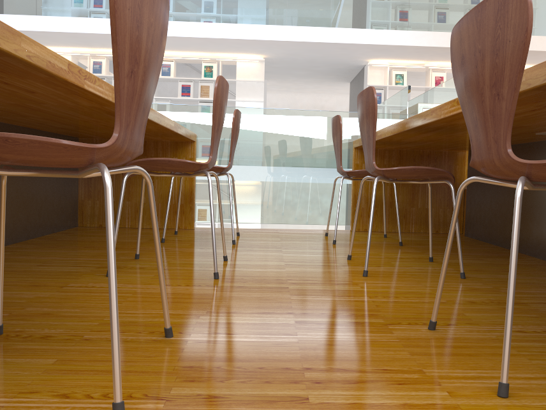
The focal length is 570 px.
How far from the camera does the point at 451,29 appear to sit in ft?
27.6

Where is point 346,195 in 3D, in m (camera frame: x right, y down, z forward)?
(0.50, -0.06, 3.82)

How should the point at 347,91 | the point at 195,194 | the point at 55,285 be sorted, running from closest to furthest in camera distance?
the point at 55,285, the point at 195,194, the point at 347,91

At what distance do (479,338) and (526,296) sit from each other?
59cm

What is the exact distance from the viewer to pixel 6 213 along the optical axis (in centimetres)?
263

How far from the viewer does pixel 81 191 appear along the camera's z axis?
3598 millimetres

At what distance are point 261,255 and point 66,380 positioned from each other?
5.17ft

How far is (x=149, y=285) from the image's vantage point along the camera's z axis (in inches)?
70.2

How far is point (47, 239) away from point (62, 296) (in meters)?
1.40

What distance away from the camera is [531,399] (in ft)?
2.99

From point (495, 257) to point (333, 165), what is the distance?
1415 millimetres

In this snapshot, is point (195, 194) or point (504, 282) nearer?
point (504, 282)

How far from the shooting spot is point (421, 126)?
2.14m

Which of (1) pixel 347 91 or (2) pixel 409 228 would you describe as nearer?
(2) pixel 409 228

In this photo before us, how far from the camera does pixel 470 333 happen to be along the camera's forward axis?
1.30 meters

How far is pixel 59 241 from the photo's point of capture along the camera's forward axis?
2831 mm

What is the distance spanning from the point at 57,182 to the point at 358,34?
6.12 metres

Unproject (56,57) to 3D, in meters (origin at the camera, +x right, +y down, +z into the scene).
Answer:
(-0.47, -0.32, 1.24)

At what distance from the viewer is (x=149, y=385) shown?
3.11ft

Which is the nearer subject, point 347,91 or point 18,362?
point 18,362

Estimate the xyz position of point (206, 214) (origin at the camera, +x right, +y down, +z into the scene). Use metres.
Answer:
(-0.44, 0.06, 3.75)

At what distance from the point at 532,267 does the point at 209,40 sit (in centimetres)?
699

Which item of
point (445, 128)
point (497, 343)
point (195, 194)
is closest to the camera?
point (497, 343)
